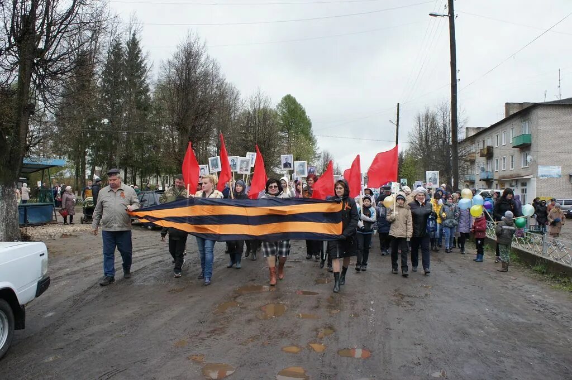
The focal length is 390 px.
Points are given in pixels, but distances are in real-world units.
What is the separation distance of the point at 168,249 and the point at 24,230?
20.5 feet

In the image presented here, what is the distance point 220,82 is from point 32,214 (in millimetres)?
24066

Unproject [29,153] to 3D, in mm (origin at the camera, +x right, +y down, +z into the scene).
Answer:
(-7780, -1101, 11938)

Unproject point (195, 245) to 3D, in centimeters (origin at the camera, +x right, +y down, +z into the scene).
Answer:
(-276, 171, 1206)

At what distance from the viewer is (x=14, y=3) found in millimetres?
9383

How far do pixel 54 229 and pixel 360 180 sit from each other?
1212 centimetres

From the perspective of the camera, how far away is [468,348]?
444cm

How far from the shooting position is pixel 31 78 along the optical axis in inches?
402

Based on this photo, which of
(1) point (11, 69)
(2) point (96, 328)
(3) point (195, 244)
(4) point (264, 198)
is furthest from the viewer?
(3) point (195, 244)

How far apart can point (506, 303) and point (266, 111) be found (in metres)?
29.5

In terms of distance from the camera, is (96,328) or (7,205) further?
(7,205)

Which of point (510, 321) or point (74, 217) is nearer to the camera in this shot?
point (510, 321)

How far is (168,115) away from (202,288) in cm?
2246

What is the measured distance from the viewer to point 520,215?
11.6 metres

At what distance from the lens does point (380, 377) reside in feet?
12.1

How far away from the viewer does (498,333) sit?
496 cm

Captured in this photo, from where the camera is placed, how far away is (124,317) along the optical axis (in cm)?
537

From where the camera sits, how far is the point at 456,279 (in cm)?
812

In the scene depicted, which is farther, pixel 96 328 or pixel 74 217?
pixel 74 217

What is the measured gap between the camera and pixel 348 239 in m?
6.90

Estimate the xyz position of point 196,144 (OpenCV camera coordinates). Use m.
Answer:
(-6.00, -3.03, 26.36)

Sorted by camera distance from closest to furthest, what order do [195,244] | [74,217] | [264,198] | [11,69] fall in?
[264,198], [11,69], [195,244], [74,217]

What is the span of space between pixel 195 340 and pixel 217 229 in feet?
9.23
